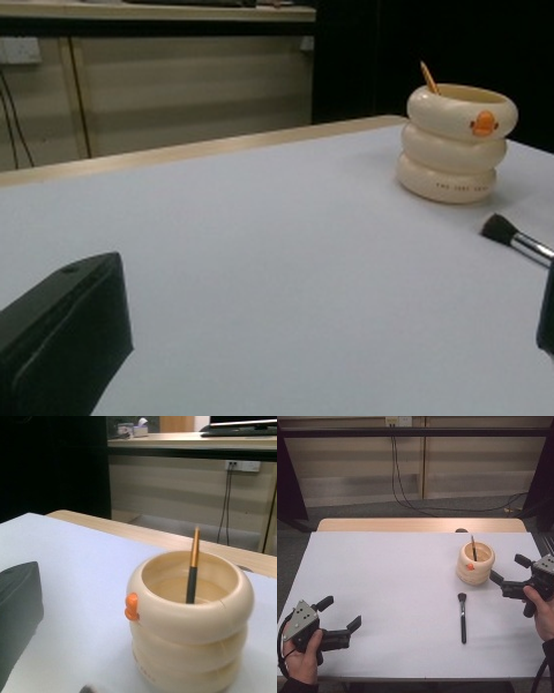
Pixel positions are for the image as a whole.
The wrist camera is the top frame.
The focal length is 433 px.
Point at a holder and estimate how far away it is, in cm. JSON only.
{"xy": [457, 142], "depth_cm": 39.5}
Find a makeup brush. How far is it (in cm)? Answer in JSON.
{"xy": [513, 240], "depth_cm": 36.0}
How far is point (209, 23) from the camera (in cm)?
112.0
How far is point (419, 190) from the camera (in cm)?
43.0
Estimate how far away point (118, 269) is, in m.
0.09
